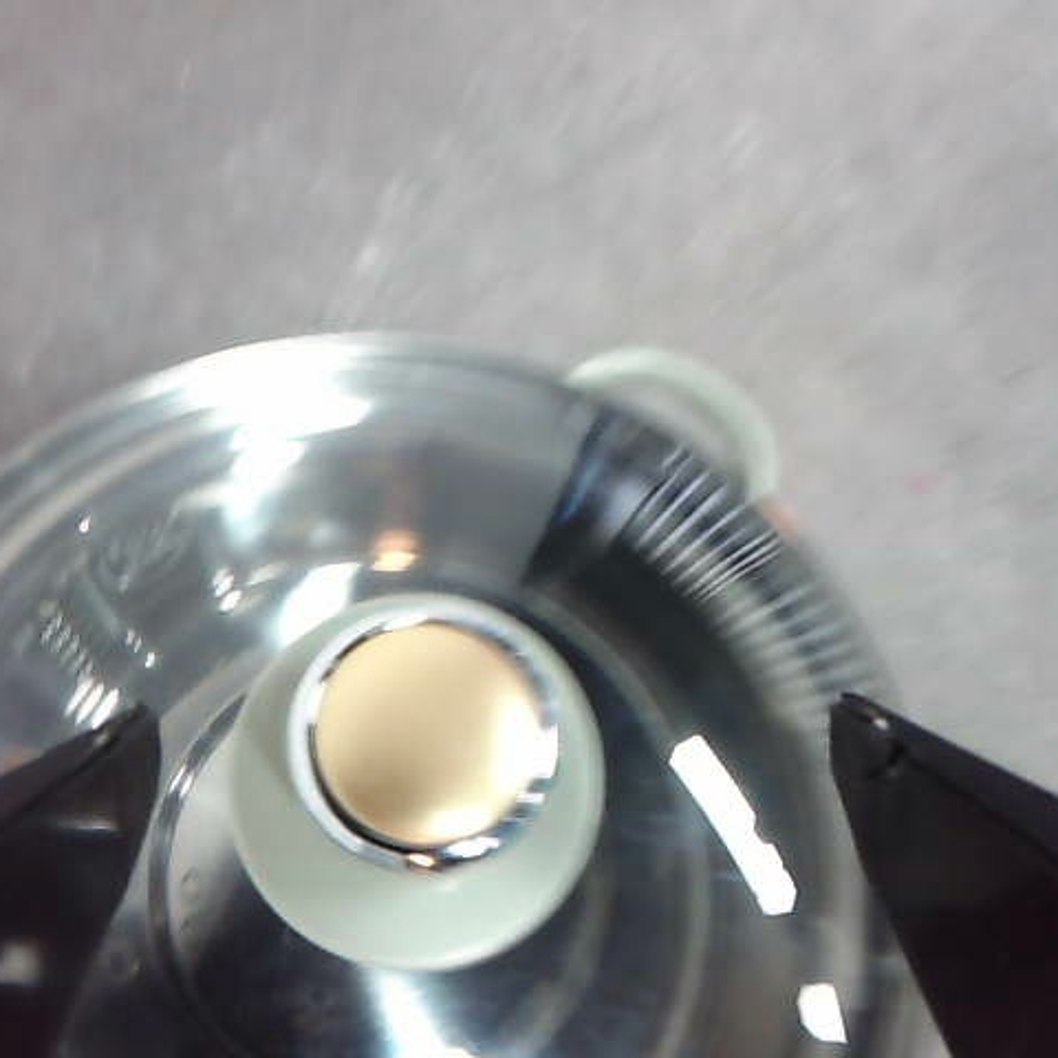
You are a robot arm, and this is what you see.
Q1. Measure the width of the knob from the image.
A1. 6.8 cm

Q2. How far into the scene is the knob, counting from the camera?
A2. Somewhere near 16.8 cm.

